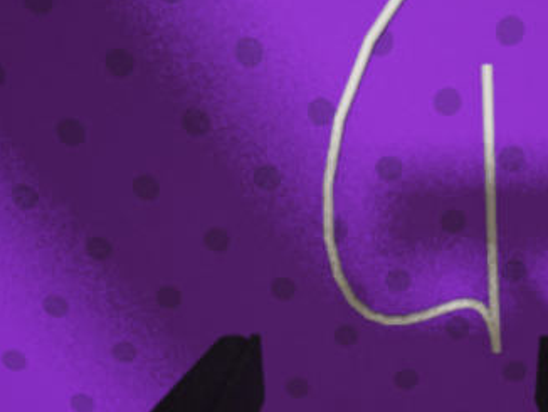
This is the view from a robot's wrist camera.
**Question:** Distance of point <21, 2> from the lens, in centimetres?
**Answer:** Its depth is about 21.1 cm.

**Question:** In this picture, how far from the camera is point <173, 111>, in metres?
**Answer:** I'd say 0.213 m.

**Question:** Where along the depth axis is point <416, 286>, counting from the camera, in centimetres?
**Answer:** 21.8 cm or so.

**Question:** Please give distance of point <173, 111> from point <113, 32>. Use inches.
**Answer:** Close to 1.1 in.

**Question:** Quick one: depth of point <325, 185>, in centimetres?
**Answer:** Roughly 20.9 cm from the viewpoint.

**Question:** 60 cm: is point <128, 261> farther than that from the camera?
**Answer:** No

